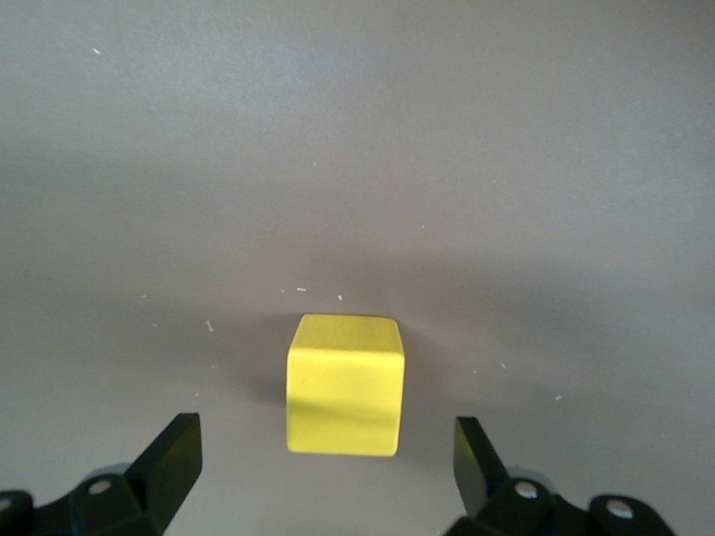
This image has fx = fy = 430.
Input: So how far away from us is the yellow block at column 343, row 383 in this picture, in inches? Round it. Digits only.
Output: 7
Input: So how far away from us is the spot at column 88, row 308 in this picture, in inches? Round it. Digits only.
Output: 9
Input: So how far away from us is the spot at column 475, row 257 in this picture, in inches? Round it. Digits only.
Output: 9
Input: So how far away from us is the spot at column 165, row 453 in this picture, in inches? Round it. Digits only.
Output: 5
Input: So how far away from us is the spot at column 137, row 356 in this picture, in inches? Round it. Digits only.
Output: 9
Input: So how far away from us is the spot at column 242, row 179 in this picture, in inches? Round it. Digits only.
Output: 8
